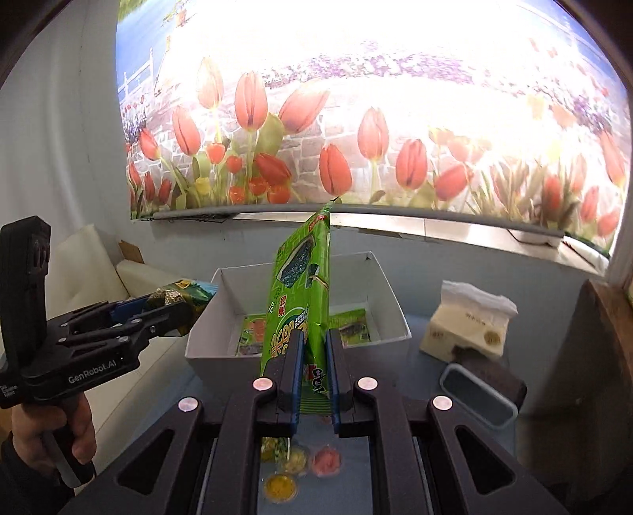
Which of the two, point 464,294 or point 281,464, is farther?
point 464,294

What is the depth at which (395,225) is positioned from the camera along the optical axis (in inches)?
19.45

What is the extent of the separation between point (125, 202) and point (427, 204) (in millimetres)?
1152

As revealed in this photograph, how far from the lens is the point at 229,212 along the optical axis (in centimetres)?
54.3

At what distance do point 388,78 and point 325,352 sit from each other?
0.42m

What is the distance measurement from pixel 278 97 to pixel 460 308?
48.4 centimetres

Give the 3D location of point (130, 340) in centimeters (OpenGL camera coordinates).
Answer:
(-10.6, -3.8, -10.9)

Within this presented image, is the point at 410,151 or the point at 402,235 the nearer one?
the point at 410,151

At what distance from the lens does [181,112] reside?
426 mm

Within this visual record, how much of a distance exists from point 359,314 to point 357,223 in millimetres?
195

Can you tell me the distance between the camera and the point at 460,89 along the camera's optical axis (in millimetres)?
259

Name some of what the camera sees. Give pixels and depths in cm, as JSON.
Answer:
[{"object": "white box", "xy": [389, 294], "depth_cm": 34.7}, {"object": "bright green seaweed snack packet", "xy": [301, 293], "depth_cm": 14.5}, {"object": "tissue pack", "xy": [467, 321], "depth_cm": 31.3}, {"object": "grey container", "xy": [479, 392], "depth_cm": 24.5}]

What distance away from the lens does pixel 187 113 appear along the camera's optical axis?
0.43 meters

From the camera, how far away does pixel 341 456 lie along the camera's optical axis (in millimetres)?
253

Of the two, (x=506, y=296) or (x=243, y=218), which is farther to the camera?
(x=243, y=218)

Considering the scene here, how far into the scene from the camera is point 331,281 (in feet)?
1.53

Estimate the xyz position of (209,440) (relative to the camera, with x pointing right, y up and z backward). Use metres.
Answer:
(-0.033, -0.054, -0.061)

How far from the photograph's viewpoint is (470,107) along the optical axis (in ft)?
0.90
